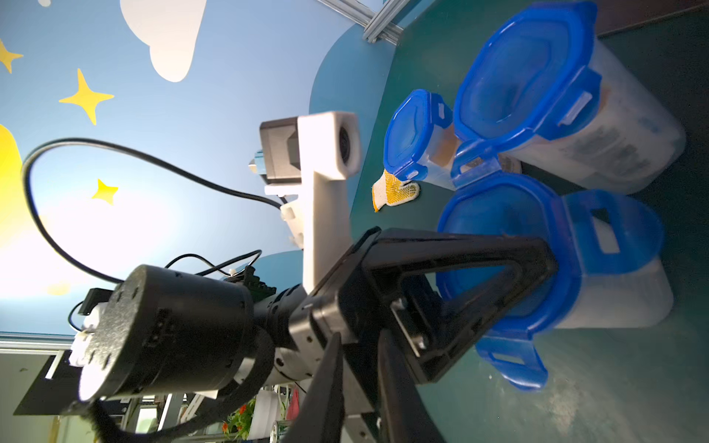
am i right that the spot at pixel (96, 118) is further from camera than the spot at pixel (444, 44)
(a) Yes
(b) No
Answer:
(a)
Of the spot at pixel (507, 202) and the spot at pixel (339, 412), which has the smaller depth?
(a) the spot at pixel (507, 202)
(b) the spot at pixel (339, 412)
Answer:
(b)
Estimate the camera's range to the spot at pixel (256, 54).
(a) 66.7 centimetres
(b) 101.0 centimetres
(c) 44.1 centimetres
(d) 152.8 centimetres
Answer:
(a)
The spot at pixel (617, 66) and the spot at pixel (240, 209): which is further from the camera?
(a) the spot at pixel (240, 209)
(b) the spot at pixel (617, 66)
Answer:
(a)
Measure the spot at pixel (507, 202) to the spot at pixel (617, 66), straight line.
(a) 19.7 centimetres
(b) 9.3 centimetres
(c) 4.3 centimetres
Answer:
(b)
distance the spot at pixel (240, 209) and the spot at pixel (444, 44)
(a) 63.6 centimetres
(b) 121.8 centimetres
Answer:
(a)
